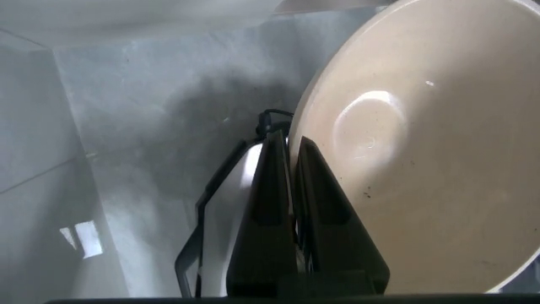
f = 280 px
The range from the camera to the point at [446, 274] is 14.4 cm.
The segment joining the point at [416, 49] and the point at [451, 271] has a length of 11.6 cm.
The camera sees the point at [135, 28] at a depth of 48.2 cm.
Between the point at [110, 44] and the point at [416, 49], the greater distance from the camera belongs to the point at [110, 44].
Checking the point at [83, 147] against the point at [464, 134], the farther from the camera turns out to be the point at [83, 147].
